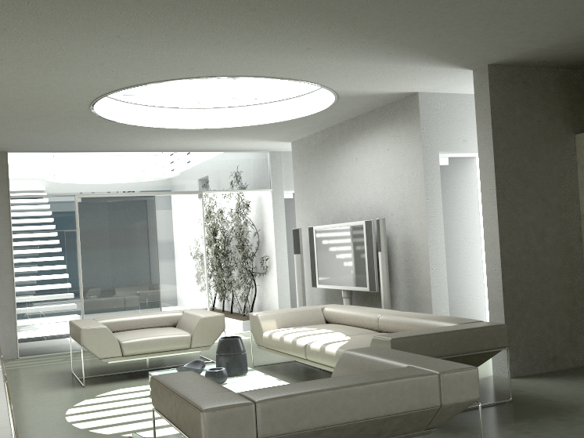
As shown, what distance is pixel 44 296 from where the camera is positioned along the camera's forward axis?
9164 mm

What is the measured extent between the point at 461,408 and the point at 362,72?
3357 millimetres

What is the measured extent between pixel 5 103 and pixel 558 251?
5.18 meters

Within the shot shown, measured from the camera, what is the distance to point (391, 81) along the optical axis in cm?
646

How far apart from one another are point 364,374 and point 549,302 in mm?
3298

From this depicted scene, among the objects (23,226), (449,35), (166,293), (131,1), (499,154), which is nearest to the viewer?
(131,1)

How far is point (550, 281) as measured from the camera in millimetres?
6167

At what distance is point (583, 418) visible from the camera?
14.9 feet

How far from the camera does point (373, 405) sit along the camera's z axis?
10.7 feet

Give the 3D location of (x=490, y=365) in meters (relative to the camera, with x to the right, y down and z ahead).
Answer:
(1.88, 1.39, 6.55)

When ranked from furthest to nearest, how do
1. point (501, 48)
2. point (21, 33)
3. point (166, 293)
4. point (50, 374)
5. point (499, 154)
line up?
point (166, 293), point (50, 374), point (499, 154), point (501, 48), point (21, 33)

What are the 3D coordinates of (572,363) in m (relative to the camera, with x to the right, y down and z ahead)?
(2.52, 1.30, 6.22)

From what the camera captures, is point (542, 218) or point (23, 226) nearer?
point (542, 218)

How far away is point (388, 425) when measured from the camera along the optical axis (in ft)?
11.1

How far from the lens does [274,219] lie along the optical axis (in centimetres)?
1057

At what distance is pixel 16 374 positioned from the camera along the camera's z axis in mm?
7663

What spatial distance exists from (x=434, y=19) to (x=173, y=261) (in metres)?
6.13

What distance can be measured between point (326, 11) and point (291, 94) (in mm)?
3601

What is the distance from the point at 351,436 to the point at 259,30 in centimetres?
272

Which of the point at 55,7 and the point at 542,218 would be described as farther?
the point at 542,218

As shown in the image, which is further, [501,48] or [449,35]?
[501,48]

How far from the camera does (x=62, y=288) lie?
9.26 m

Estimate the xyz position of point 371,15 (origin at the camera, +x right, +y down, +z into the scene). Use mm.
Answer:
(513, -1314, 4515)
